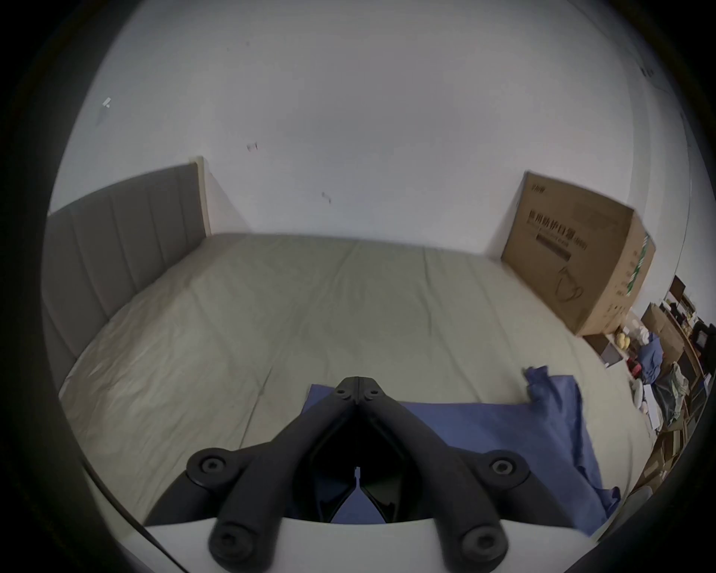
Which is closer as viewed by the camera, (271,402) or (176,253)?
(271,402)

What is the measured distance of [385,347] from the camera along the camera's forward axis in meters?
0.400

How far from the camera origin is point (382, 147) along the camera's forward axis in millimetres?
712

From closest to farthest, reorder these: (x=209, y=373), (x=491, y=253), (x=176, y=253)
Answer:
1. (x=209, y=373)
2. (x=176, y=253)
3. (x=491, y=253)

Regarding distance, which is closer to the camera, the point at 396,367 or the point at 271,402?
the point at 271,402

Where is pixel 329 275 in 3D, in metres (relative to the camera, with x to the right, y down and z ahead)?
(-0.086, -0.034, 0.611)

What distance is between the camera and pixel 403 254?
799mm

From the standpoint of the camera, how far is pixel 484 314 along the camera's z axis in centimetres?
52.2

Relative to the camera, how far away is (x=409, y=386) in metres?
0.328

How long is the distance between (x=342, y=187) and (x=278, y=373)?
28.89 inches

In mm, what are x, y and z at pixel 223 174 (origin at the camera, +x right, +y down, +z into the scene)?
(-597, -497, 725)

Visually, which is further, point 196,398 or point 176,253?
point 176,253

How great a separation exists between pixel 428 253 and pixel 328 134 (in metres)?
0.632

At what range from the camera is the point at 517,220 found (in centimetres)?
83.1

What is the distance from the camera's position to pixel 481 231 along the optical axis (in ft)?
2.958

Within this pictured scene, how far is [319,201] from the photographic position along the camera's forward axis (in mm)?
828

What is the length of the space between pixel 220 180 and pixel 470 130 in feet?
3.629

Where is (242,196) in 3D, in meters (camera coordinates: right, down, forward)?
(-0.511, -0.401, 0.790)

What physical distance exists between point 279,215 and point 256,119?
441 millimetres

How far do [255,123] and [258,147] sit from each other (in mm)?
110

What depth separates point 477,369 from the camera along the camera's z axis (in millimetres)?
361

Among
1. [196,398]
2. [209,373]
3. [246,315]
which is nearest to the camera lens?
[196,398]

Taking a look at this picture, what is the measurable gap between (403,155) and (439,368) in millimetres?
773
